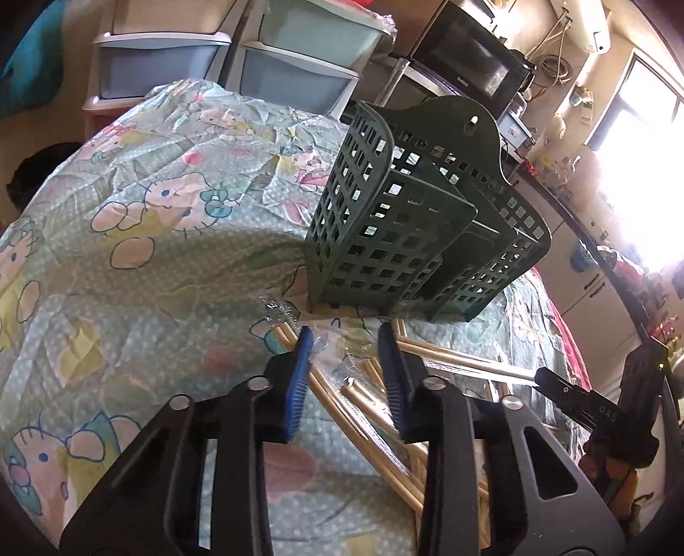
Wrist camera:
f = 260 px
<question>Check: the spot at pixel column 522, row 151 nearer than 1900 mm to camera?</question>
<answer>yes</answer>
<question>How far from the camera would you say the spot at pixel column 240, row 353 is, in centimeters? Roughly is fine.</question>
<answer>13 cm</answer>
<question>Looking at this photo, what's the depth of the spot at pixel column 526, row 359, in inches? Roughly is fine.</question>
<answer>9 in</answer>
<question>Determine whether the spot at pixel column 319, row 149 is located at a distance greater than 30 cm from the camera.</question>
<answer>yes</answer>
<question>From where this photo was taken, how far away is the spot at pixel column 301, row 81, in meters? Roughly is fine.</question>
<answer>0.51 m</answer>
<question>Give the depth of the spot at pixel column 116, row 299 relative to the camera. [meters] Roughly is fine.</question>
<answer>0.11 m</answer>
